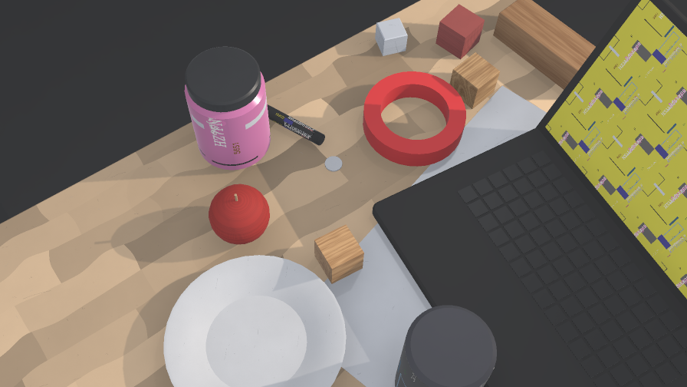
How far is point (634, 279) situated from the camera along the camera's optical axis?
745 millimetres

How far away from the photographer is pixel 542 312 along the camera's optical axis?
28.59 inches

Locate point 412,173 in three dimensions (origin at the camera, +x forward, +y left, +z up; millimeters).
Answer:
(818, -75, 22)

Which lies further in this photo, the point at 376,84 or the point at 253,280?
the point at 376,84

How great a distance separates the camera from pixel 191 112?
2.459 feet

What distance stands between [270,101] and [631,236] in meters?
0.415

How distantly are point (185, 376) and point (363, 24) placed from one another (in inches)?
50.49

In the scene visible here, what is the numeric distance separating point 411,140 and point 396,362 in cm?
23.9

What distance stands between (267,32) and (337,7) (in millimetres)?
186

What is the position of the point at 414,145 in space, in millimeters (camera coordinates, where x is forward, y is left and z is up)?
(807, -76, 51)

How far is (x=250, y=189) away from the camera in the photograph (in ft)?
2.443

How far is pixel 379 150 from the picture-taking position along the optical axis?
822 mm

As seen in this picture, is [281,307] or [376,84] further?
[376,84]

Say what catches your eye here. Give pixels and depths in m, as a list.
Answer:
- cube [459, 31]: 0.873 m
- jar [228, 107]: 0.720 m
- laptop [572, 223]: 0.776 m
- block [543, 41]: 0.866 m

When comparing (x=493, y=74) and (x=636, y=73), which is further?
(x=493, y=74)

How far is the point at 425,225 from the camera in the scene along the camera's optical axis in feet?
2.531

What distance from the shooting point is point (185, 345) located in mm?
702

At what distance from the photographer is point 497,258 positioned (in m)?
0.754
